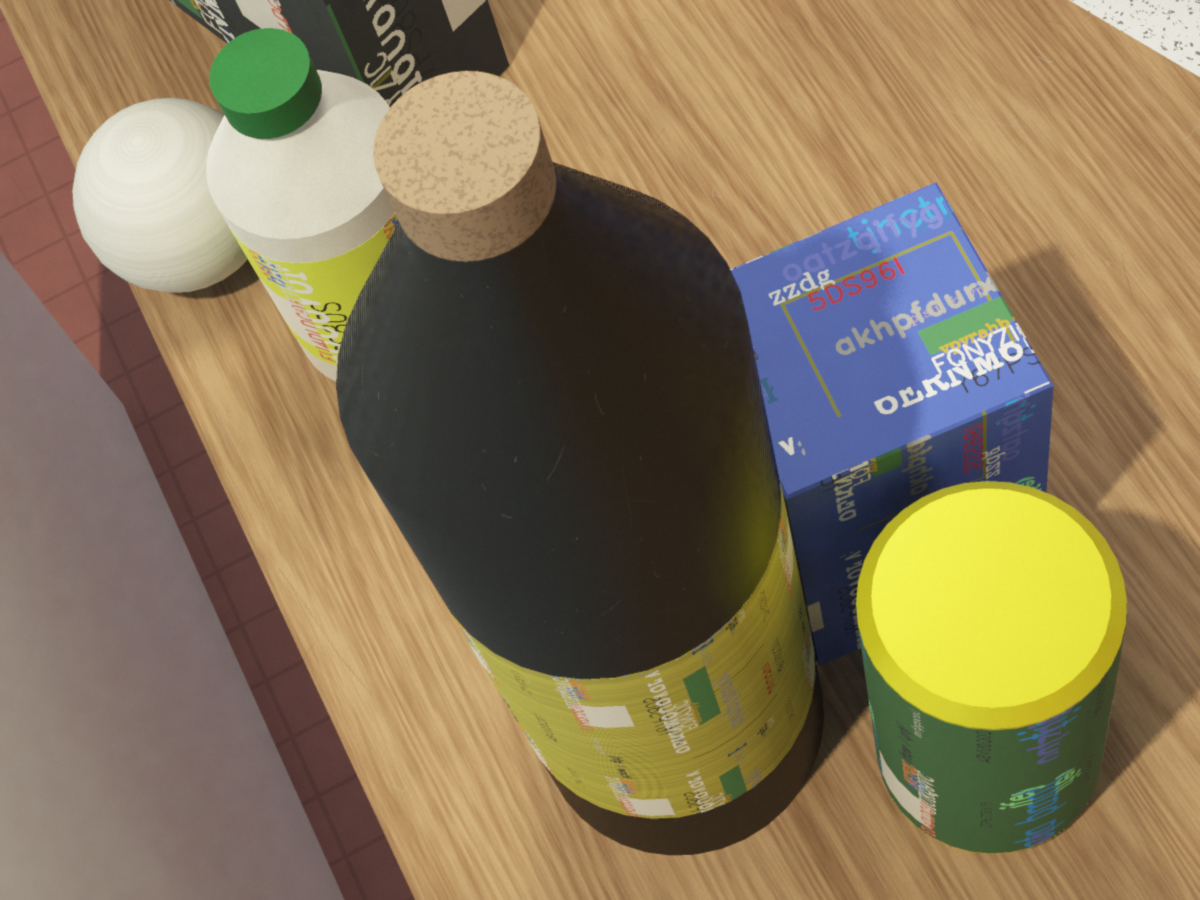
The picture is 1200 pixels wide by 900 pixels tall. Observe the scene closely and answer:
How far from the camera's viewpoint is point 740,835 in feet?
2.018

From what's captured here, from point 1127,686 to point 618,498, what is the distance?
0.268 meters

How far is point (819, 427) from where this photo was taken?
1.762ft

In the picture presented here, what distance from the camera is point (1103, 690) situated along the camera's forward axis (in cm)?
51.5

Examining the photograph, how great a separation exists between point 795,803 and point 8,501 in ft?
1.765

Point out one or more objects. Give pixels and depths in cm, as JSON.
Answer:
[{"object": "box", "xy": [886, 387], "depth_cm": 53.9}, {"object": "bottle", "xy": [585, 470], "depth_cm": 40.5}]

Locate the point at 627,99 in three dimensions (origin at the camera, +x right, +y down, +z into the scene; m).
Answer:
(0.010, -0.126, 0.746)

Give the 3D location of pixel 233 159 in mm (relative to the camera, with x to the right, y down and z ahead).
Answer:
(-109, -86, 618)

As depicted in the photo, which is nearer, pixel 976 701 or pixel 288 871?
pixel 976 701

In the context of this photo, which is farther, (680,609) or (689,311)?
(680,609)

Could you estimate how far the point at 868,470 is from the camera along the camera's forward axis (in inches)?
21.02

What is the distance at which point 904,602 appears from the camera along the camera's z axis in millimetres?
515

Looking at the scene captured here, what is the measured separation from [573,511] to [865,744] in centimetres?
24.5

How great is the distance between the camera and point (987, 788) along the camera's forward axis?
54.5 centimetres

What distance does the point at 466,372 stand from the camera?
39.3cm

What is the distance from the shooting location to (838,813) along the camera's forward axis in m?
0.619

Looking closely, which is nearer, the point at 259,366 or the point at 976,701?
the point at 976,701

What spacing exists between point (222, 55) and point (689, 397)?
0.830ft
